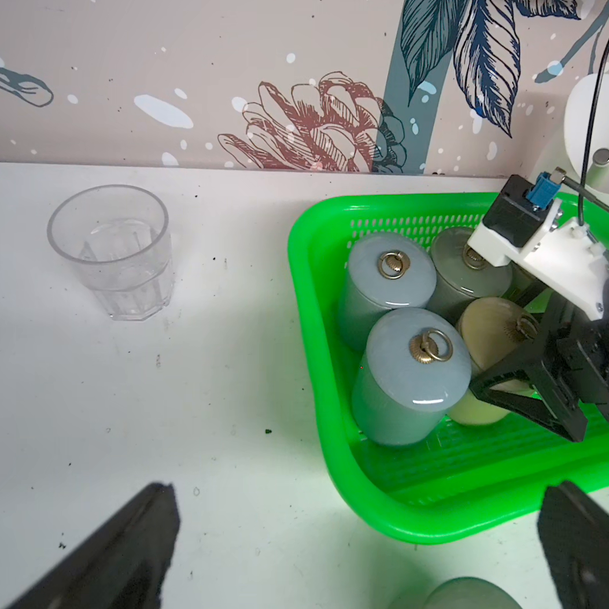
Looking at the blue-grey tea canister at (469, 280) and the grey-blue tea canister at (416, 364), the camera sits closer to the grey-blue tea canister.
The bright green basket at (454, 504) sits 9.2 in from the camera.
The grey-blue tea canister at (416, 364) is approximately 2.8 in in width.
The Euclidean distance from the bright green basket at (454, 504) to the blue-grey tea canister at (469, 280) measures 6.5 in.
